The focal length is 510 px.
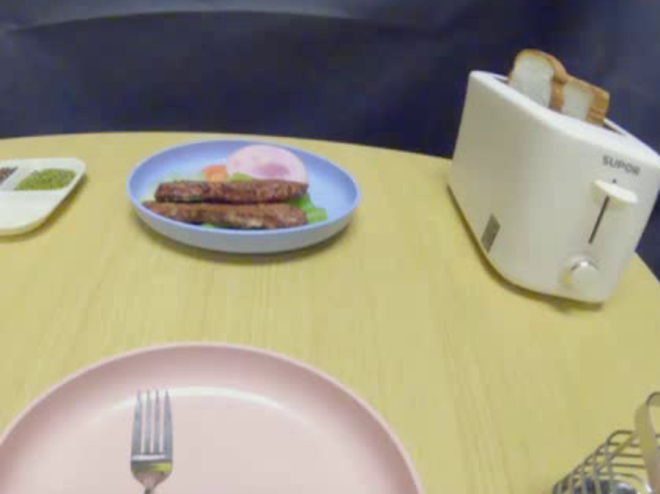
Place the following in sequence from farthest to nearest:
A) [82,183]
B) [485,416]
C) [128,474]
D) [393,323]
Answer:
[82,183]
[393,323]
[485,416]
[128,474]

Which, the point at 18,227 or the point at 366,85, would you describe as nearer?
the point at 18,227

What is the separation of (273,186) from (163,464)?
0.277 meters

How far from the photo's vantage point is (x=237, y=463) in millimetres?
211

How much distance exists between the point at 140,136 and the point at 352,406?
523mm

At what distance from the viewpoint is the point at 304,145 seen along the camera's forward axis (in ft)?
2.089

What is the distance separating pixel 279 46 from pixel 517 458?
2.116ft

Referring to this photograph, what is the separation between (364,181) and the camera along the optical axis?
560 mm

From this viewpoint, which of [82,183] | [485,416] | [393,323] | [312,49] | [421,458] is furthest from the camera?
[312,49]

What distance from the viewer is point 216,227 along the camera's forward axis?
387mm

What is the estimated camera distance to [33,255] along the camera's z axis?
0.355 metres

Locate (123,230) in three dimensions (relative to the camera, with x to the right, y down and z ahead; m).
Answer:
(-0.169, -0.020, 0.402)

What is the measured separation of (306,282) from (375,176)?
0.821ft

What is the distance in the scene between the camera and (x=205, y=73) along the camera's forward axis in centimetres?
68.3

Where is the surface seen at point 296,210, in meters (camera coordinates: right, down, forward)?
(-0.025, -0.033, 0.401)

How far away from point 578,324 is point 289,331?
25.9 centimetres

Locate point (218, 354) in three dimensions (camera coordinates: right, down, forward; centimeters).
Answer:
(-5.7, 6.3, 24.9)

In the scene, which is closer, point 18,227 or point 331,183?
point 18,227

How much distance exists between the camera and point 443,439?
0.255 meters

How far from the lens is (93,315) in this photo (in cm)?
30.0

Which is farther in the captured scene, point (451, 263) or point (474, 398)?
point (451, 263)

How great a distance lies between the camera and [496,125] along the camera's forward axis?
42.0 centimetres

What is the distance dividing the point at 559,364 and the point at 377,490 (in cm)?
20.7
